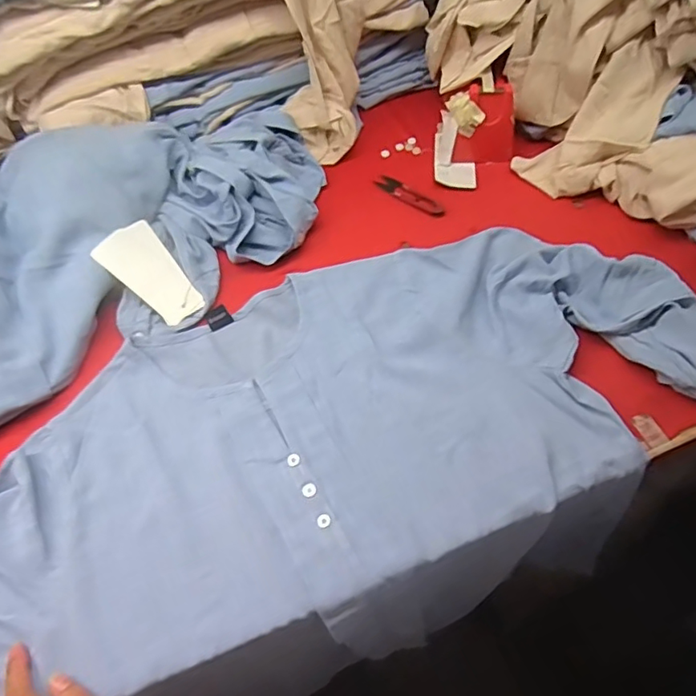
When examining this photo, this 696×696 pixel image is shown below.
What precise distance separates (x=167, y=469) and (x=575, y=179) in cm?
54.2

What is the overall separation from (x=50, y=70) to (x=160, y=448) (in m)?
0.485

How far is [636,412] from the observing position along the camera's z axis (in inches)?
19.49

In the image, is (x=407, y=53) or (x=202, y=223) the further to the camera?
(x=407, y=53)

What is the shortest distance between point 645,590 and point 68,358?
0.894 metres

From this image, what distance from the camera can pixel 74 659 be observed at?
410 mm

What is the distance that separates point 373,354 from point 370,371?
2.0 cm

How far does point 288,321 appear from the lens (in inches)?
22.62

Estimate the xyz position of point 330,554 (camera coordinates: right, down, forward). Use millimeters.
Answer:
(-14, 168, 444)

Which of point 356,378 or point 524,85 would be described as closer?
point 356,378

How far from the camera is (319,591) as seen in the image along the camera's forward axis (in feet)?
1.408

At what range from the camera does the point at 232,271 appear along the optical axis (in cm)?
60.8

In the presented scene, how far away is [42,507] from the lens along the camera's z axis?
0.476 meters

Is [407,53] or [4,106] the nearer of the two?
[4,106]

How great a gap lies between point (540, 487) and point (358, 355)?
0.668 feet

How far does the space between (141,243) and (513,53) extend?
488mm

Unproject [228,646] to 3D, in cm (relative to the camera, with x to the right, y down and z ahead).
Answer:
(-9.0, 22.5, 41.3)

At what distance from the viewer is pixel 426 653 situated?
1.029 meters

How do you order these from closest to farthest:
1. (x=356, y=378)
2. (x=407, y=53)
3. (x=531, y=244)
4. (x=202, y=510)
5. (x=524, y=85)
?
(x=202, y=510) → (x=356, y=378) → (x=531, y=244) → (x=524, y=85) → (x=407, y=53)

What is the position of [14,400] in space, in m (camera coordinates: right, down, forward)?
(-0.316, 0.050, 0.518)

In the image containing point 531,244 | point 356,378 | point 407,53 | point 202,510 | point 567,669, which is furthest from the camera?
point 567,669

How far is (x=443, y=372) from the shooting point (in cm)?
52.5

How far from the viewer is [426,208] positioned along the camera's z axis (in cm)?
64.9
